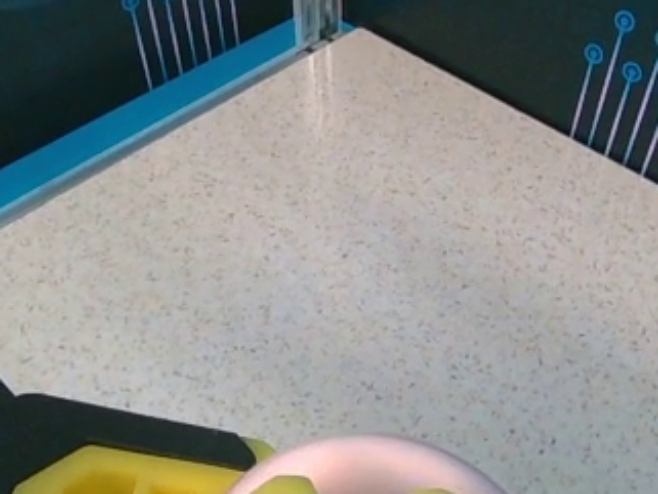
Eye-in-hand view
> Of the spot at (267, 488) and the spot at (560, 58), which lies nearer to the camera?
The spot at (267, 488)
> Does the spot at (408, 410) sit beyond the 32 centimetres mark from the camera?
Yes
> In this picture, how far from the camera is the spot at (5, 244)? Write numbers in words.
Sixty-four centimetres
